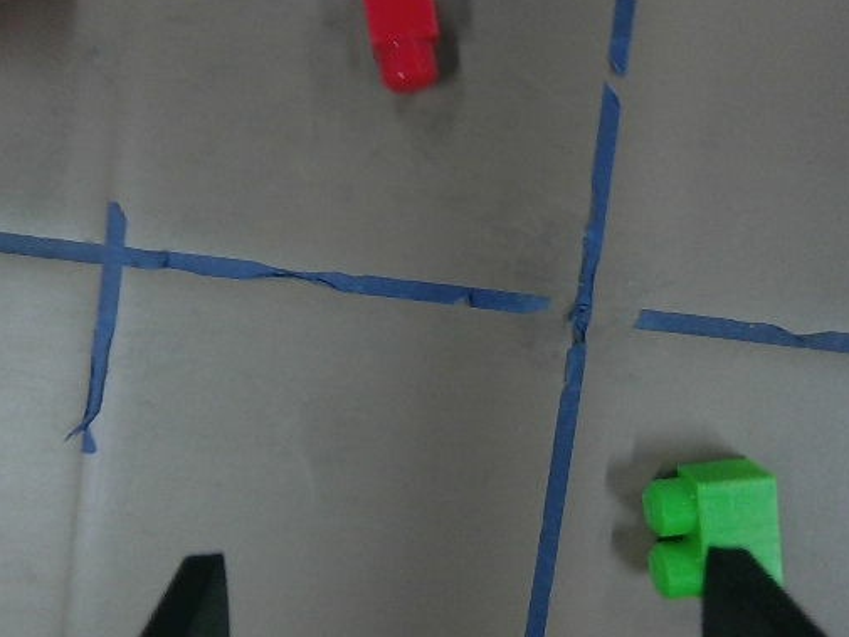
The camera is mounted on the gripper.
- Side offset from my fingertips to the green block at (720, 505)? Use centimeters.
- 13.6 centimeters right, more or less.
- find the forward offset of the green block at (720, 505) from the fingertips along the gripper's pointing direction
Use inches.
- Around 7.9 inches to go.
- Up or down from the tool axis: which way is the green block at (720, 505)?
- It's down.
